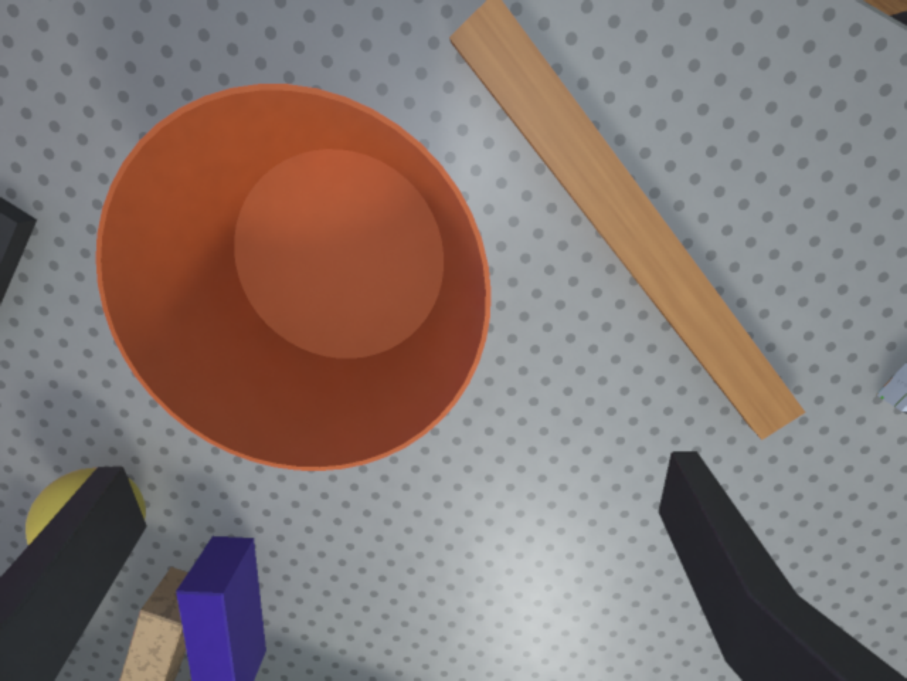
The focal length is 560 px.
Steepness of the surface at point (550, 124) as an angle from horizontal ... 0 degrees
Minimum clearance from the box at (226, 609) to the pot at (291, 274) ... 0.088 meters
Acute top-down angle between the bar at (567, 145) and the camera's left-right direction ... 49 degrees
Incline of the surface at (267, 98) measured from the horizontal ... 79 degrees
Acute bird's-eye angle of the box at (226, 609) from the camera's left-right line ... 88 degrees
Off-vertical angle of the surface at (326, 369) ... 17 degrees
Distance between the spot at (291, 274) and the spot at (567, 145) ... 0.113 meters
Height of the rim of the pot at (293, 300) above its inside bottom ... 0.057 meters
